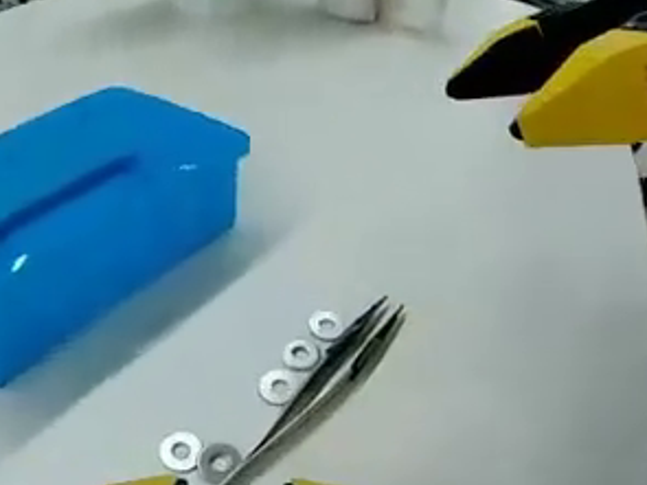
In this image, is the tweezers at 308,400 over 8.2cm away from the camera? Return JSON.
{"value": true}

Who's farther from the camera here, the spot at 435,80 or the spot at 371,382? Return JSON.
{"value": "spot at 435,80"}

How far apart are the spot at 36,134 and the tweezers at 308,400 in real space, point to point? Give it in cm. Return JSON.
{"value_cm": 20.8}

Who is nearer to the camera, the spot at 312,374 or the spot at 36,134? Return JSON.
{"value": "spot at 312,374"}

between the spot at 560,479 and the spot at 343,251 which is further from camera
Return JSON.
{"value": "spot at 343,251"}

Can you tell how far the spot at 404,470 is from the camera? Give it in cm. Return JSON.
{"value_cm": 15.6}

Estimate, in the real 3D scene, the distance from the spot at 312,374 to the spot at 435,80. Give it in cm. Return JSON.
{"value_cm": 39.8}

